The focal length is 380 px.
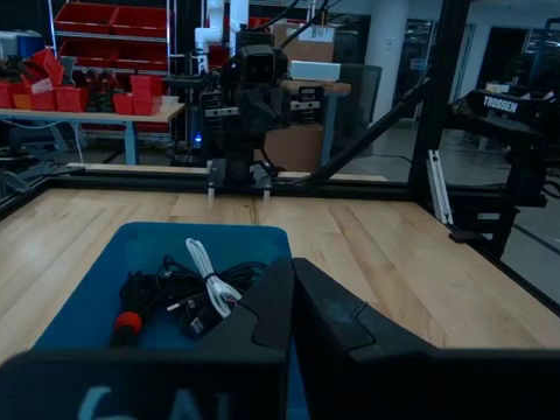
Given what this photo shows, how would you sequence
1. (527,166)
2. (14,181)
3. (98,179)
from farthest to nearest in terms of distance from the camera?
(527,166) → (98,179) → (14,181)

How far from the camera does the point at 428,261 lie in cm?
54.9

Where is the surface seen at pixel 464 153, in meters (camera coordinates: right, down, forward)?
(2.324, -0.712, 4.861)

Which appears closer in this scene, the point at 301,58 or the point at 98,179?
the point at 98,179

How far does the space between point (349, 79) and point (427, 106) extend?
2.166m

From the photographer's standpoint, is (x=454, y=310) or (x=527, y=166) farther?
(x=527, y=166)

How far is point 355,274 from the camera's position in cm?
49.7

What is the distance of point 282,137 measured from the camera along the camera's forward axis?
96.76 inches

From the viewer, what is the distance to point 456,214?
0.818m

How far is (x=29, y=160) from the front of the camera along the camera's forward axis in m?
3.286

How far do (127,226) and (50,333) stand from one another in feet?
0.581

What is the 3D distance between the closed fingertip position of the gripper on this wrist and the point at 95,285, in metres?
0.283

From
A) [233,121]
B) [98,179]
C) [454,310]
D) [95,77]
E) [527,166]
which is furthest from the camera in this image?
[95,77]

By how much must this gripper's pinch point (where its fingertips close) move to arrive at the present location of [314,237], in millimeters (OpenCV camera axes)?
(49, 23, 489)

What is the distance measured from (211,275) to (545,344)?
34.8 centimetres

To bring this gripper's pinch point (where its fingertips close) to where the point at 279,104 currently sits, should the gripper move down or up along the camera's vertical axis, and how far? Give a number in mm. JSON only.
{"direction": "up", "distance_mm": 170}

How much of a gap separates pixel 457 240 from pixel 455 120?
0.944 feet

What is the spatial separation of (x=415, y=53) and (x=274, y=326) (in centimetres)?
533.1

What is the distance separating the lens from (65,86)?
207.1cm

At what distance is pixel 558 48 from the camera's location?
14.944ft

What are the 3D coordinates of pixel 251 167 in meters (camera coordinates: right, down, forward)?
(-0.057, -0.083, 0.742)

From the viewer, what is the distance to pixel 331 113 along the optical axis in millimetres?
2484

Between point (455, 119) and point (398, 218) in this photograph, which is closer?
point (398, 218)

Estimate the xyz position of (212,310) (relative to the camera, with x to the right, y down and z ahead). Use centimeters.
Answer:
(-6.3, 9.5, 35.1)

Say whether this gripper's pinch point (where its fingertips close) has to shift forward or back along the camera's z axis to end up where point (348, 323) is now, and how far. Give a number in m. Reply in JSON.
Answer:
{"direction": "back", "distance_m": 0.042}

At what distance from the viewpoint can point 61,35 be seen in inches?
150.18

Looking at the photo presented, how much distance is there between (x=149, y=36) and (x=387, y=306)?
4205mm
